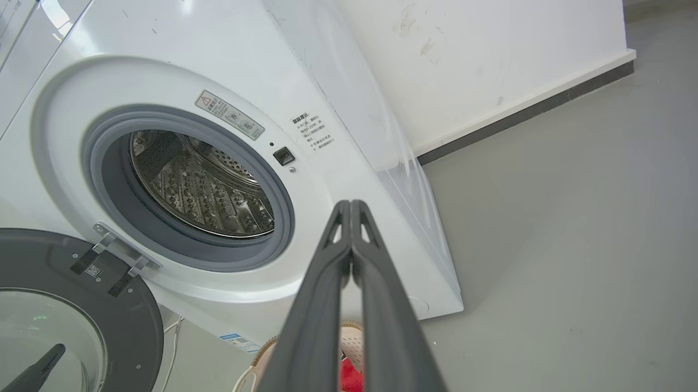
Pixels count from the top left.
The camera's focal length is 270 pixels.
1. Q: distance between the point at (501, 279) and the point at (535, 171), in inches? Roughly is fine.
13 inches
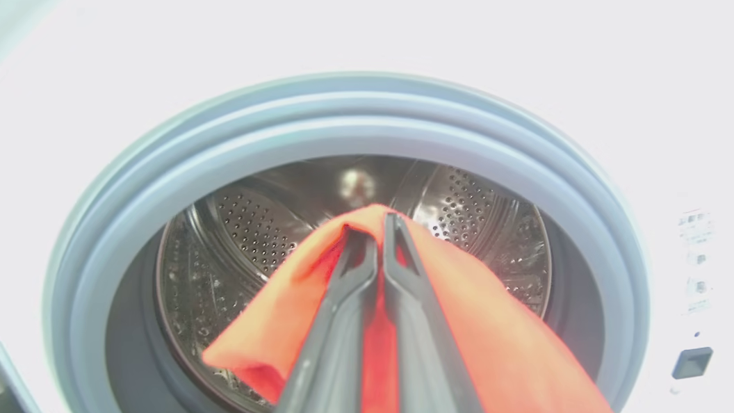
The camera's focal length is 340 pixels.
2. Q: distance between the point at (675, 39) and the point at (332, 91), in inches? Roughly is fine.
5 inches
